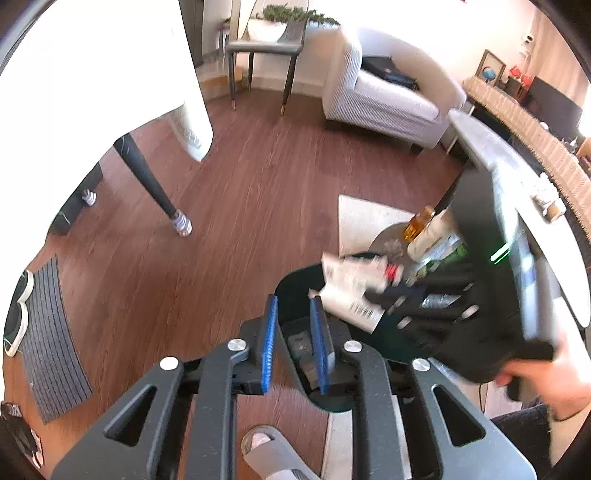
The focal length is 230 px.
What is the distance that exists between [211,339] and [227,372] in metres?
0.52

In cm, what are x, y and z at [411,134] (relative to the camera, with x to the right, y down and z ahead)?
(63.7, -59.0, 100.0)

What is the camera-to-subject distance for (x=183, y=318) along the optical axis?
52.7 cm

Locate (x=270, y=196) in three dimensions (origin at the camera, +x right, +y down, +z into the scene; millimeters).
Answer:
(-83, -171, 798)

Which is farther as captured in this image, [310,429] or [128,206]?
[128,206]

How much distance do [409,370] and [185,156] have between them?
1.06 meters

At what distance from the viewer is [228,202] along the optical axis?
0.76 meters

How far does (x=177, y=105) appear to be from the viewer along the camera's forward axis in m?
0.29

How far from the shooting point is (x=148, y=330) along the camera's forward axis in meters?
0.49

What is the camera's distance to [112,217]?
653 mm

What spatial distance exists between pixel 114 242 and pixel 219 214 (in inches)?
15.76

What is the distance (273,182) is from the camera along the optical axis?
0.84 m

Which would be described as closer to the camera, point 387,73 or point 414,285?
point 414,285

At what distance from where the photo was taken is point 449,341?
10.6 centimetres

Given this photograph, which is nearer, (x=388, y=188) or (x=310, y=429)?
(x=310, y=429)

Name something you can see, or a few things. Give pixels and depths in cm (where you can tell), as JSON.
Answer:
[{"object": "white sofa", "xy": [388, 91], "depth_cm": 82.8}, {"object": "doormat", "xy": [51, 340]}]

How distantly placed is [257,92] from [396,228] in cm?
141.1

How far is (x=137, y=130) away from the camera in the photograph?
3.239 feet
